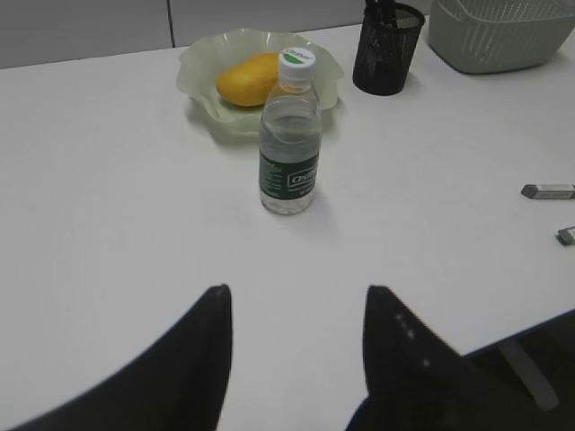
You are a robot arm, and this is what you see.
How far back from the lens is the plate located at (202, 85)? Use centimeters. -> That's 56.5 centimeters.
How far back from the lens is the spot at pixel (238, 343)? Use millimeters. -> It's roughly 358 millimeters from the lens.
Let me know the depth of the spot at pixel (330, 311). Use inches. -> The depth is 15.1 inches.
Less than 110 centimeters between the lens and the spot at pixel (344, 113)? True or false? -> True
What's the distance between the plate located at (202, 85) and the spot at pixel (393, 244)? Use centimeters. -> 31.3 centimeters
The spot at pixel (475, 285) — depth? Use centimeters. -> Somewhere near 41.1 centimeters.
